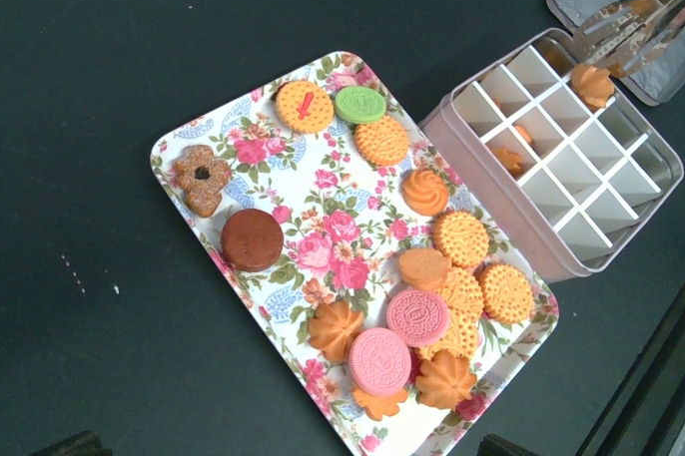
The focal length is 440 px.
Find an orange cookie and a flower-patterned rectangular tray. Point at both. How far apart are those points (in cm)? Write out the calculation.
Orange cookie: at (381, 141), depth ≈ 36.6 cm
Flower-patterned rectangular tray: at (306, 179), depth ≈ 34.7 cm
Gap across the image ≈ 7.3 cm
Depth gap = 36.6 - 34.7 = 1.9 cm
Distance = √(gap across the image² + depth gap²) = √(7.3² + 1.9²) = 7.5 cm
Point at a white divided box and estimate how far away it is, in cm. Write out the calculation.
Pixel: (593, 167)
Opposite edges: (507, 63), (638, 222)
Apparent size = √((638 - 507)² + (222 - 63)²) = 206 px
True size ≈ 18.2 cm
Depth = focal length × true size / apparent size = 440 × 18.2 / 206 = 38.9 cm
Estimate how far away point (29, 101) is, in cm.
31.5
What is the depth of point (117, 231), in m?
0.300
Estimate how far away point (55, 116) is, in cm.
31.6
